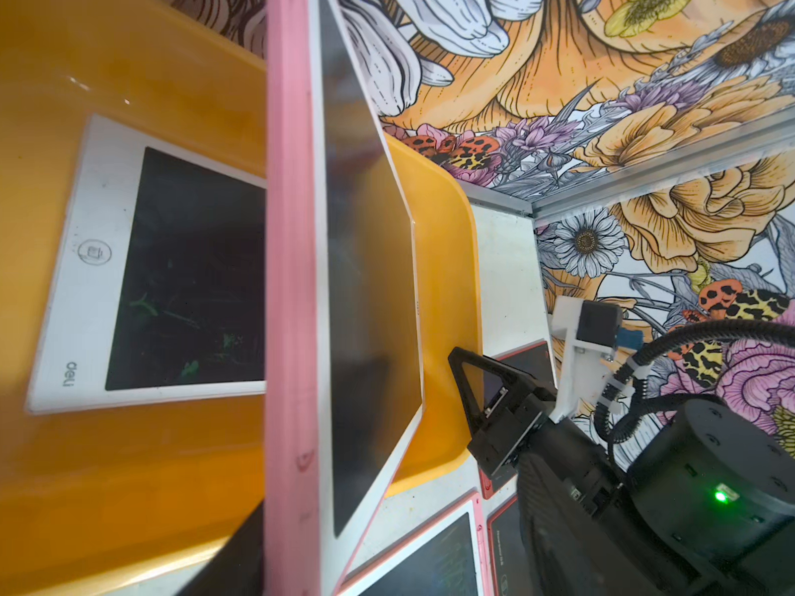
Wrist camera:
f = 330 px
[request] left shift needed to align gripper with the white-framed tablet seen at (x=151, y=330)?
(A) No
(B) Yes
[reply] B
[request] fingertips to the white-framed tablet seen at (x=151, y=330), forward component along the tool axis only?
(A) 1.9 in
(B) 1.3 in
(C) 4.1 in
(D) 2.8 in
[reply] C
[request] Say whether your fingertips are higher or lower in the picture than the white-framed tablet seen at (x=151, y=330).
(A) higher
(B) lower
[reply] B
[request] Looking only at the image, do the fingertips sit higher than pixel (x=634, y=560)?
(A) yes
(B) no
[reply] A
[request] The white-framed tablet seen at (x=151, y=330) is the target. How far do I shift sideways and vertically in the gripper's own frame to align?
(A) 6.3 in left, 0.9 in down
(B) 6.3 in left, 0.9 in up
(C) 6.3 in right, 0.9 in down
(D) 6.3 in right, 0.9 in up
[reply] A
